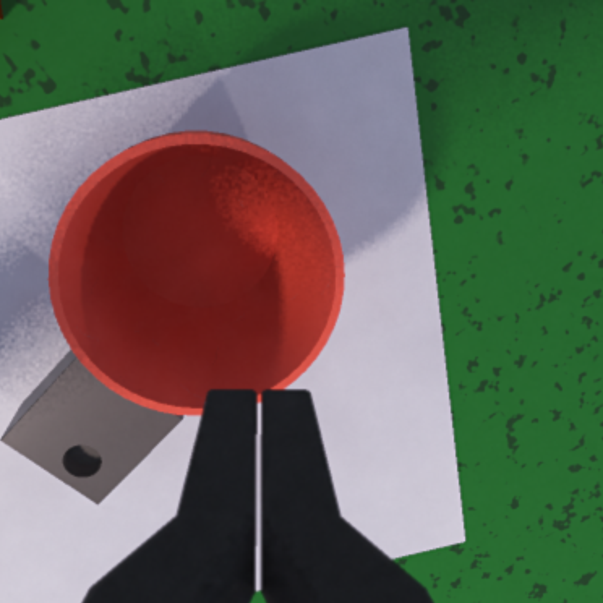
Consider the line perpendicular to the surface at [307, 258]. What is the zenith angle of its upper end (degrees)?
around 82 degrees
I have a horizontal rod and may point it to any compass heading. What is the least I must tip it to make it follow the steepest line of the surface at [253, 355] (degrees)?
around 85 degrees
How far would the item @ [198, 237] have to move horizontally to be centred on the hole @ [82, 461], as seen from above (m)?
around 0.11 meters
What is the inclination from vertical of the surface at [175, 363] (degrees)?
around 5 degrees
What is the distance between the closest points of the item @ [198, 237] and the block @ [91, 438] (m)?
around 0.02 meters
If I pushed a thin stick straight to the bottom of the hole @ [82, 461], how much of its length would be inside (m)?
around 0.01 meters
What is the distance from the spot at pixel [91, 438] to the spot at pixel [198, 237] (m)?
around 0.10 meters
